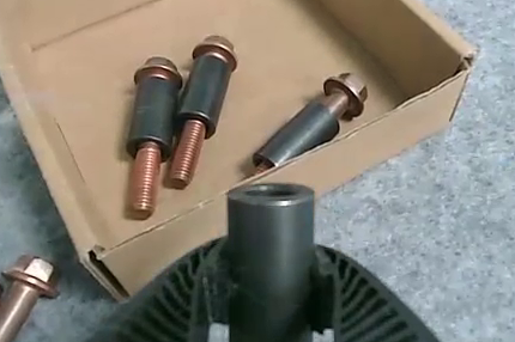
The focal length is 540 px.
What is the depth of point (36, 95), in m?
0.220
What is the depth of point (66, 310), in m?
0.187
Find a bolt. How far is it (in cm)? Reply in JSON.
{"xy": [216, 62], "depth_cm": 23.5}
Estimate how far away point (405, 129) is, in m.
0.208
